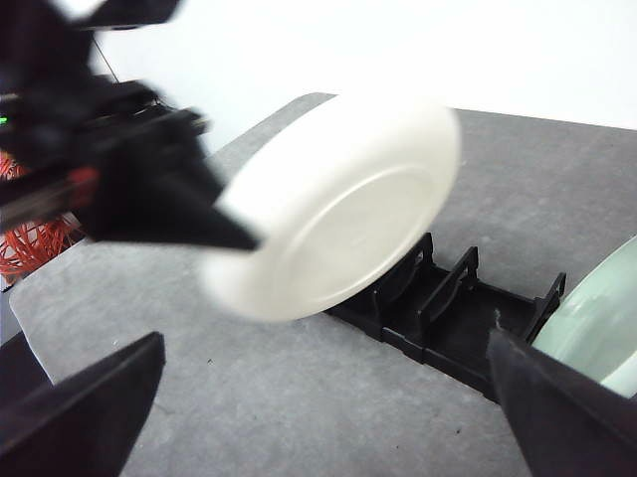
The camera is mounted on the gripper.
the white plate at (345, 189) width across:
18.2 centimetres
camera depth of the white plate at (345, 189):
25.5 centimetres
